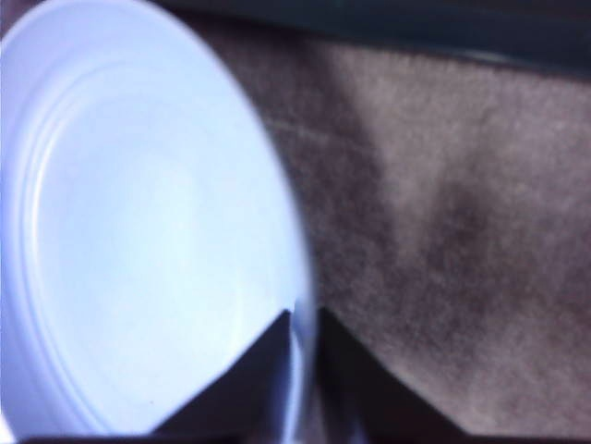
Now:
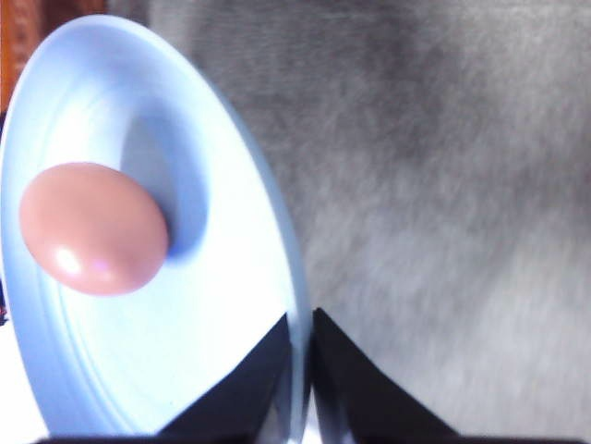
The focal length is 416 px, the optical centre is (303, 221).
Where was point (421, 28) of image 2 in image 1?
[391, 171]
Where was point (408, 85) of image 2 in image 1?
[368, 240]
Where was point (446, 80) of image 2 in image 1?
[419, 248]
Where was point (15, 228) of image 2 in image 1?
out of view
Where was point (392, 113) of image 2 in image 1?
[344, 269]
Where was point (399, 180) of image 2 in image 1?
hidden
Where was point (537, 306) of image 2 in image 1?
out of view
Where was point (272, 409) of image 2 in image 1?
on the gripper
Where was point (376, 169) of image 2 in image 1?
hidden
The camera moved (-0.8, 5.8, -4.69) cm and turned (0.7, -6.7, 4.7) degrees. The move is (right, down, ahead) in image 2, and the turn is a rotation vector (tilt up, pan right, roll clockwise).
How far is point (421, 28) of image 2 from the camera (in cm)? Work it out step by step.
Same point in image 1: (391, 171)
Lens distortion: small
Corrected for the turn = (391, 171) rotated by (-0.7, 6.7, -4.7) degrees = (439, 165)
Shift in y = 165 - 28 = 137 px
Pixels from centre = 165 - 221 = -56 px
Depth = (focal length * move down - pixels from centre * move ahead) / shift = (416 * 5.8 - (-56) * (-4.69)) / 137 = (2412.8 - 262.64) / 137 = 2150.16 / 137 = 15.7 cm
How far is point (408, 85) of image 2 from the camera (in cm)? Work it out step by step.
Same point in image 1: (368, 240)
Lens distortion: small
Corrected for the turn = (368, 240) rotated by (-0.7, 6.7, -4.7) degrees = (421, 238)
Shift in y = 238 - 85 = 153 px
Pixels from centre = 238 - 221 = 17 px
Depth = (focal length * move down - pixels from centre * move ahead) / shift = (416 * 5.8 - 17 * (-4.69)) / 153 = (2412.8 - (-79.73)) / 153 = 2492.53 / 153 = 16.3 cm
